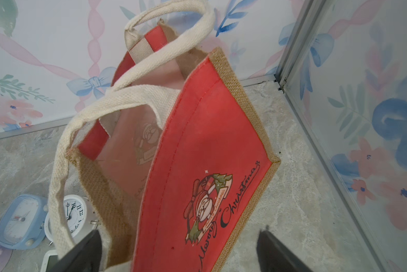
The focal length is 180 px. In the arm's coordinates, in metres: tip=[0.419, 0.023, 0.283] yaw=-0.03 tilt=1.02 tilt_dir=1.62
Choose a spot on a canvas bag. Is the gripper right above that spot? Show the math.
Canvas bag: pixel (209, 146)
Where the gripper would land: (201, 250)
Offset right in the image ≈ 0.018 m
Offset up in the image ≈ 0.097 m
Image right, in the arm's axes = (cos(yaw), sin(yaw)) = (cos(-0.03), sin(-0.03)) = (1.000, -0.030)
Image up, in the arm's axes = (-sin(yaw), cos(yaw)) = (0.030, 1.000)
Move = offset right × image right + offset up × image up = 0.018 × (1.000, -0.030) + 0.097 × (0.030, 1.000) = (0.021, 0.096) m
New position = tip + move = (0.419, 0.023) + (0.021, 0.096) = (0.440, 0.119) m
Length of the move = √(0.021² + 0.096²) = 0.098 m
Lined up (within 0.02 m)? 0.098 ≥ 0.02, so no
